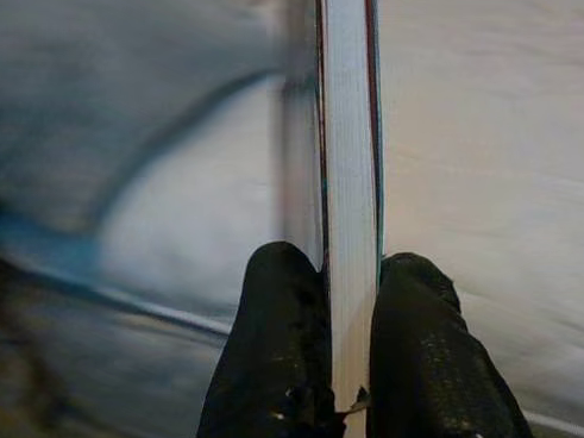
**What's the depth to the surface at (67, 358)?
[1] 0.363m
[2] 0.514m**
2

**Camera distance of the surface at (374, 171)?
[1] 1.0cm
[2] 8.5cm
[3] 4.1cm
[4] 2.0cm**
2

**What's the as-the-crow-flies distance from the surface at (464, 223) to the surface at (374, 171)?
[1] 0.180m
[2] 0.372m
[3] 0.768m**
2

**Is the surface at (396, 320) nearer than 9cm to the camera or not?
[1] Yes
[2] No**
1

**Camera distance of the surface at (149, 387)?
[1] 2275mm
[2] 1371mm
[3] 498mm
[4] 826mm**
3

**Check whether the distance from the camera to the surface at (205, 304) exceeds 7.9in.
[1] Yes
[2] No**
1

